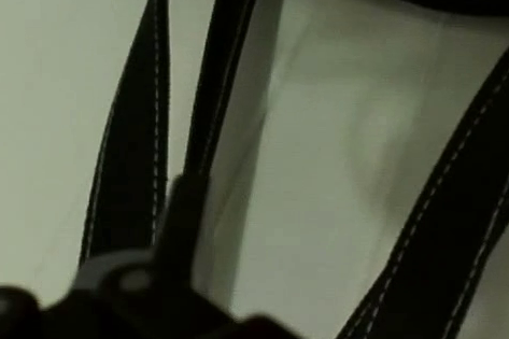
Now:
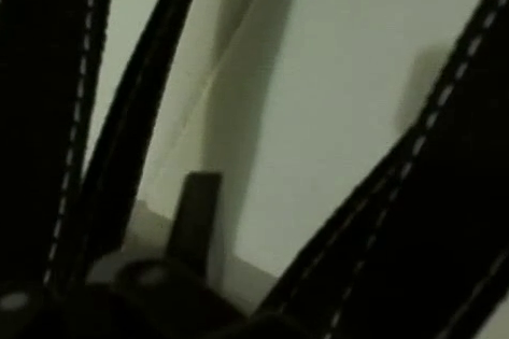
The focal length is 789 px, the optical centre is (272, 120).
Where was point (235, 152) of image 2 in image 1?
out of view
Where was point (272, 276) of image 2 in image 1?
out of view
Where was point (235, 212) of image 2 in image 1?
out of view
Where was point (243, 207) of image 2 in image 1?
out of view
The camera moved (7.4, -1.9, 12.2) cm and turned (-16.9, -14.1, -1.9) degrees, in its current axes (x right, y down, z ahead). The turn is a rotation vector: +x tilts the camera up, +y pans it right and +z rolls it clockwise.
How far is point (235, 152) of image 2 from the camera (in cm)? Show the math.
Same point in image 1: out of view, so can't triangulate
Depth by eye ≈ 26.5 cm
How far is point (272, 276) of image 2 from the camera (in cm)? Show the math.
Same point in image 1: out of view, so can't triangulate
Depth by eye ≈ 24.4 cm
